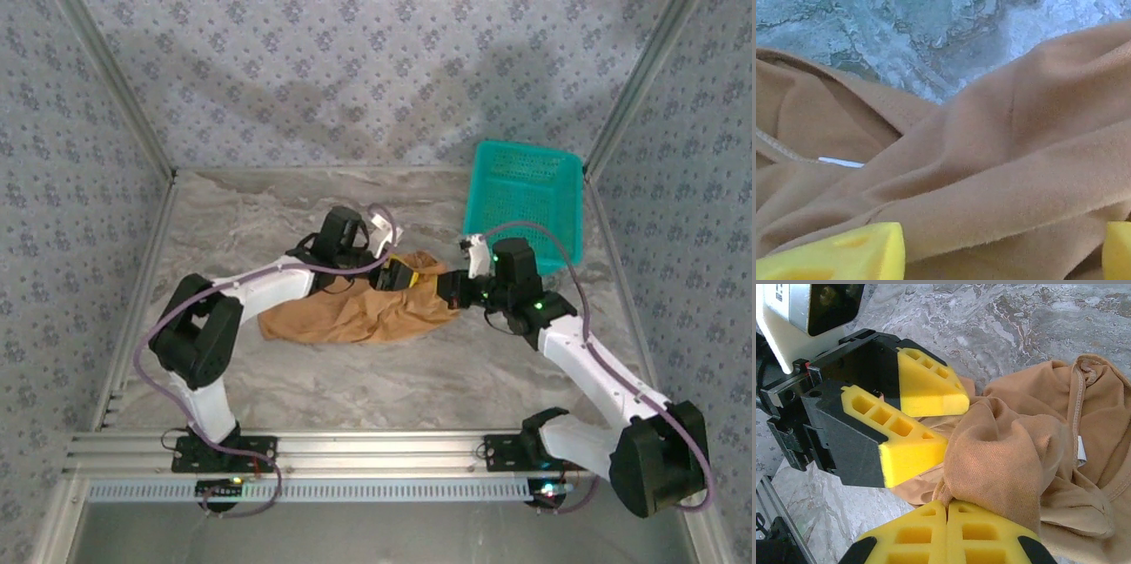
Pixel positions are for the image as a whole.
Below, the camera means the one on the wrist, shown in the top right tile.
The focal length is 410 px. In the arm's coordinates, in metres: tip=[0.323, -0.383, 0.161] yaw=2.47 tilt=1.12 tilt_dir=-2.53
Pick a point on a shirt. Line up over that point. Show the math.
Shirt: at (1076, 143)
Where the gripper would land: (1003, 245)
Offset right in the picture ≈ 0.009 m
Offset up in the picture ≈ 0.020 m
Picture right, in the arm's axes = (cos(yaw), sin(yaw)) = (cos(2.47), sin(2.47)) = (-0.783, 0.622)
Picture up, in the arm's axes = (-sin(yaw), cos(yaw)) = (-0.622, -0.783)
Move = offset right × picture right + offset up × picture up = 0.009 × (-0.783, 0.622) + 0.020 × (-0.622, -0.783) = (-0.019, -0.010) m
New position = tip + move = (0.323, -0.383) + (-0.019, -0.010) = (0.304, -0.393) m
Distance to move = √((-0.019)² + (-0.010)²) = 0.021 m
Lined up before the move (within 0.02 m)? 0.021 ≥ 0.02, so no
